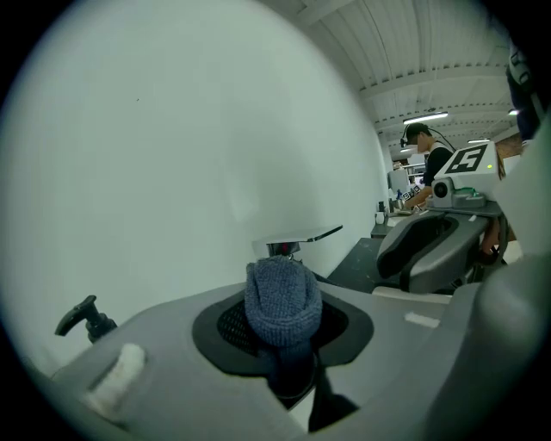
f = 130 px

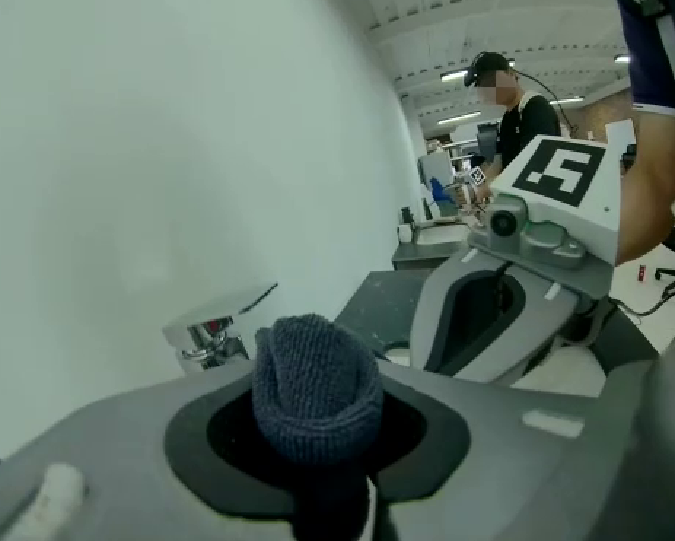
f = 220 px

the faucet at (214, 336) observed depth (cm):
13.8
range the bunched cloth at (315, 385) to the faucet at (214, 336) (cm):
10.9
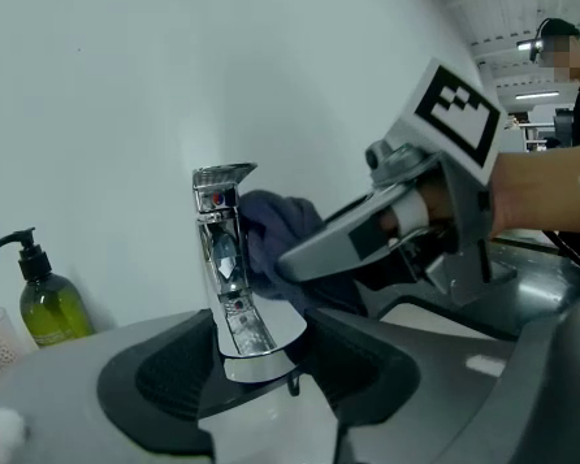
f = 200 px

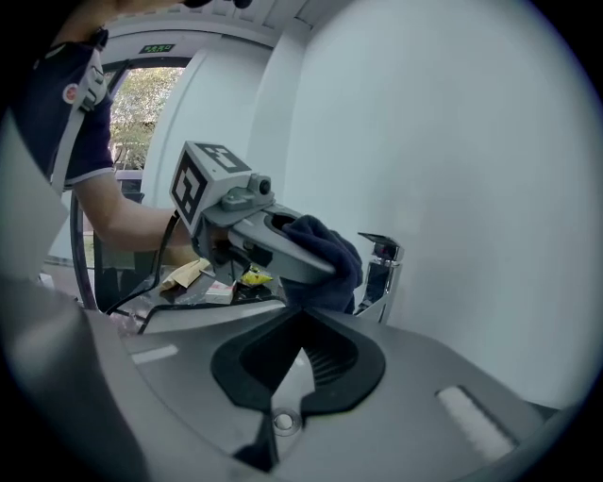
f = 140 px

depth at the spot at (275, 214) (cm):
15.4
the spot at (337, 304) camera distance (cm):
11.6
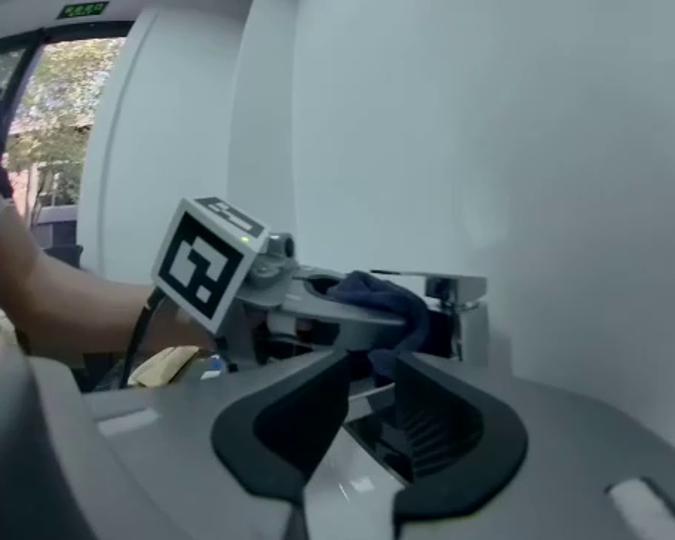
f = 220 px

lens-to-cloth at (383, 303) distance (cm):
16.9
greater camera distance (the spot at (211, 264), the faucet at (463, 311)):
faucet at (463, 311)
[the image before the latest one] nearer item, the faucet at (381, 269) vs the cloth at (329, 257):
cloth
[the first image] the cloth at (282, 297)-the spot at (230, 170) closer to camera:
cloth at (282, 297)
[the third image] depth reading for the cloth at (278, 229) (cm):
14.4
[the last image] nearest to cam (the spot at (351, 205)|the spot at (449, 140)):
spot at (449, 140)
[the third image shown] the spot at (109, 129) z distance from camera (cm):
14.2
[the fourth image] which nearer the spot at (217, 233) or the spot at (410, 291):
spot at (217, 233)
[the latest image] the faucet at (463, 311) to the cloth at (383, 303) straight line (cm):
6.5
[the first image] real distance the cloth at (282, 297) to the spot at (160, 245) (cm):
14.3
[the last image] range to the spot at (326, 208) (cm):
49.2
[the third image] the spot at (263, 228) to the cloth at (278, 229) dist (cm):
1.2
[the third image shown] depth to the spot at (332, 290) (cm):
15.2
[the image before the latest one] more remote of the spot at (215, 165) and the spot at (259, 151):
spot at (259, 151)
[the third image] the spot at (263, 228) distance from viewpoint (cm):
14.5
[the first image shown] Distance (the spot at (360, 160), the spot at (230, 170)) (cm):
81.9
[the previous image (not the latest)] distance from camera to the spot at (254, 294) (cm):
32.6
